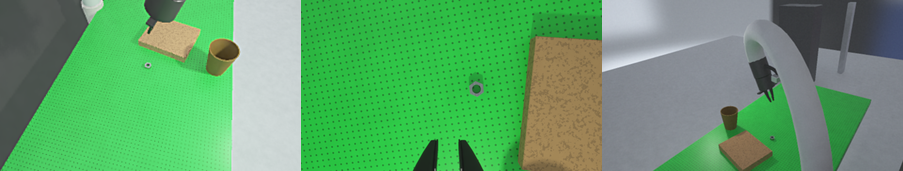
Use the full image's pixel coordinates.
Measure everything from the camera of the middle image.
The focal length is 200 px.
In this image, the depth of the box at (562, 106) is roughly 9.9 in.
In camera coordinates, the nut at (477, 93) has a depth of 10.9 in.
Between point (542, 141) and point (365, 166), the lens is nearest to point (542, 141).
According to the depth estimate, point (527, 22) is 10.8 in from the camera.
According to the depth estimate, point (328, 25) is 11.9 in from the camera.
